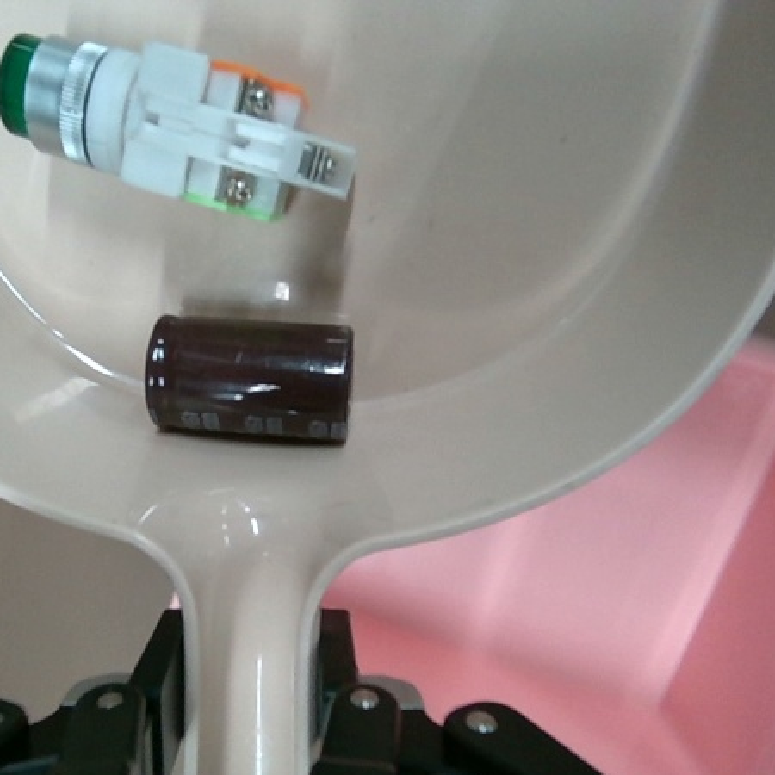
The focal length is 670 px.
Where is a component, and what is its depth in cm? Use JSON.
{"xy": [192, 128], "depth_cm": 15.7}
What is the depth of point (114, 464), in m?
0.159
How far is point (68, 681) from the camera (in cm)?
48.1
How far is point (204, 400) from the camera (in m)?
0.173
